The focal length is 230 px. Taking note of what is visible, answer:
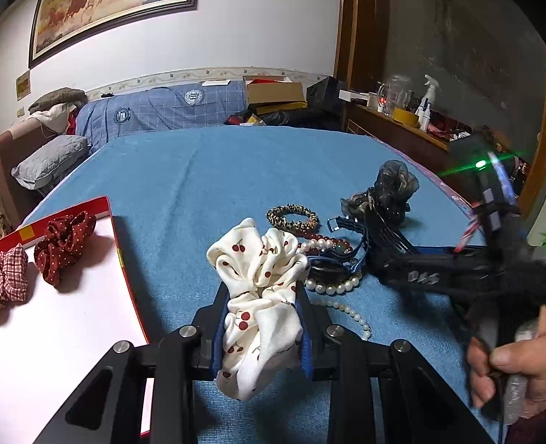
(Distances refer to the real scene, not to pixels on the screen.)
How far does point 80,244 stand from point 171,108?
1.539m

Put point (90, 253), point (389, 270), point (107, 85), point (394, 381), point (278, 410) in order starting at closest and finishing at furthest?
point (394, 381) → point (278, 410) → point (389, 270) → point (90, 253) → point (107, 85)

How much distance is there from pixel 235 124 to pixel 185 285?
1.229 metres

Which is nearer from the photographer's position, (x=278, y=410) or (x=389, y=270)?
(x=278, y=410)

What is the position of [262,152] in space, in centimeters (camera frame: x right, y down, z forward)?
(-2.1, -14.3, 44.8)

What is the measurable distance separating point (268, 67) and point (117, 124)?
4.141ft

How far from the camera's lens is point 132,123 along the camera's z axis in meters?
1.307

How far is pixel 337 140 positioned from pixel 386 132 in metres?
0.415

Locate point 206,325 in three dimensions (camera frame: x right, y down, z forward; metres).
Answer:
(-0.025, 0.040, 0.078)

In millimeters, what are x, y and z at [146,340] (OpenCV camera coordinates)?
(-85, 80, 120)

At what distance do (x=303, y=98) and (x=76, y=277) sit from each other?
140.1cm

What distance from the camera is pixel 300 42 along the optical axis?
1.403 m

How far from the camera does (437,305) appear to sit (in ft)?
0.582

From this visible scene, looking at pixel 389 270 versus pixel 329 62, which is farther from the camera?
pixel 329 62

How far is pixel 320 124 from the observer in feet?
4.389

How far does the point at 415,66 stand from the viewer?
31.65 inches

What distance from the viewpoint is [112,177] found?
330 mm

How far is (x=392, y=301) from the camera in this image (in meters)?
0.183

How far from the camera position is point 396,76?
0.985 meters

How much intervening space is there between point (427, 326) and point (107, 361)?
234 mm

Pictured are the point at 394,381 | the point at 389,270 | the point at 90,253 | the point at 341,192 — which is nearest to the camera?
the point at 394,381

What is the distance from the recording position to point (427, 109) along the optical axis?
62.1 centimetres

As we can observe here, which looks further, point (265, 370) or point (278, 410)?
point (278, 410)
